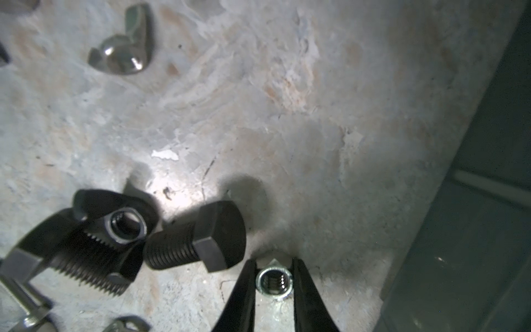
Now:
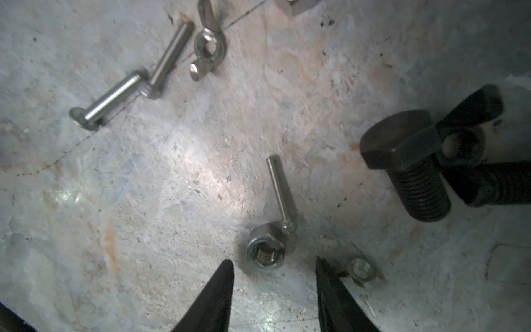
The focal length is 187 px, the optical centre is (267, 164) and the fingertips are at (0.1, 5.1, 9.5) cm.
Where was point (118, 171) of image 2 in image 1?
out of view
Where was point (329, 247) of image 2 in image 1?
[92, 319]
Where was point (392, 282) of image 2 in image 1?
[159, 330]
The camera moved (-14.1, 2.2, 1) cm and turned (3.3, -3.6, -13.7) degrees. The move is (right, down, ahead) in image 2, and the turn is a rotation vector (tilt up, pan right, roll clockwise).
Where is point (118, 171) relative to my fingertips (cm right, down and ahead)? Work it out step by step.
Same point in image 1: out of view, so can't triangulate
Depth by eye ≈ 10.2 cm
Right of the camera = (x − centre x) × depth / focal length = (118 − 267) × 10.2 / 187 = -8.1 cm
Down from the camera = (y − centre y) × depth / focal length = (171 − 164) × 10.2 / 187 = 0.4 cm
Offset = (right, down, depth) − fingertips = (-8.1, 0.4, 10.2) − (0.1, 5.1, 9.5) = (-8.2, -4.7, 0.7) cm
Between the fingers? no
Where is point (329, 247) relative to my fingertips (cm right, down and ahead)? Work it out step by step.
Same point in image 1: (92, 319)
Lens distortion: small
Without the rotation = (92, 319) rotated by (-3.3, 3.6, 13.7) degrees = (75, 283)
Parallax in x = 75 − 329 = -254 px
Pixels from centre = 75 − 267 = -192 px
Depth = (focal length × move right − pixels from centre × move ahead) / parallax = (187 × (-14.1) − (-192) × 1) / (-254) = (-2636.7 − (-192)) / (-254) = -2444.7 / (-254) = 9.6 cm
Right of the camera ≈ 3.2 cm
Down from the camera ≈ 4.0 cm
Offset = (right, down, depth) − fingertips = (3.2, 4.0, 9.6) − (0.1, 5.1, 9.5) = (3.1, -1.1, 0.1) cm
Between the fingers? maybe
